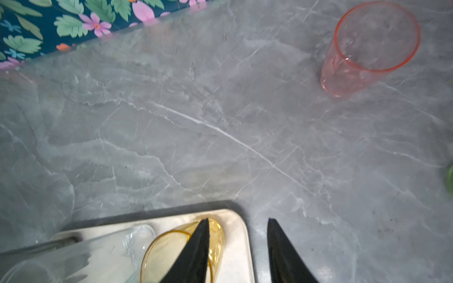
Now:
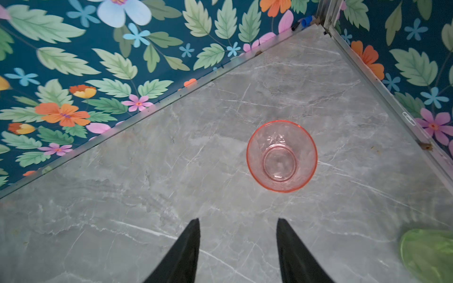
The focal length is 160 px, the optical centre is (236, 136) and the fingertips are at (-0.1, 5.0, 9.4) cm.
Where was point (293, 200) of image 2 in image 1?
[346, 115]
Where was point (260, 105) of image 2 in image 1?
[331, 18]
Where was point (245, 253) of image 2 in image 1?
[286, 153]
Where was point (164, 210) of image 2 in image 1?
[207, 102]
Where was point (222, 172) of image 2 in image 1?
[276, 77]
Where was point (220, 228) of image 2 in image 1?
[263, 127]
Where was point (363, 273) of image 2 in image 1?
[403, 188]
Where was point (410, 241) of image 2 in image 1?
out of view
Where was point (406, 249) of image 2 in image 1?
out of view
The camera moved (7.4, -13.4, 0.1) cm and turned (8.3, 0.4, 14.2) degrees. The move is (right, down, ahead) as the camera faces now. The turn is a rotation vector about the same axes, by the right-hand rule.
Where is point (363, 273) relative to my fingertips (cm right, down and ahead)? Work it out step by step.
In image 1: (403, 188)
Lens distortion: small
Corrected for the turn = (403, 188) rotated by (-8.3, -0.4, -14.2) degrees = (418, 169)
Shift in y = 169 - 273 = -104 px
Pixels from centre = 169 - 136 = 33 px
Depth = (focal length · move down - pixels from centre · move ahead) / shift = (160 · (-13.4) - 33 · 0.1) / (-104) = (-2144 - 3.3) / (-104) = -2147.3 / (-104) = 20.6 cm
Right of the camera ≈ 16.4 cm
Down from the camera ≈ 16.7 cm
Offset = (right, down, depth) - fingertips = (16.4, 16.7, 20.6) - (-0.1, 5.0, 9.4) = (16.5, 11.7, 11.2) cm
If I closed now, would that point be between the fingertips? no
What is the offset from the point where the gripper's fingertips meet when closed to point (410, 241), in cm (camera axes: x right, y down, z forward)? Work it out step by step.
In image 1: out of view, so can't triangulate
Estimated depth ≈ 19.9 cm
Right of the camera ≈ 21.8 cm
Down from the camera ≈ 12.4 cm
Offset = (right, down, depth) - fingertips = (21.8, 12.4, 19.9) - (-0.1, 5.0, 9.4) = (21.9, 7.4, 10.5) cm
If I closed now, would that point be between the fingertips? no
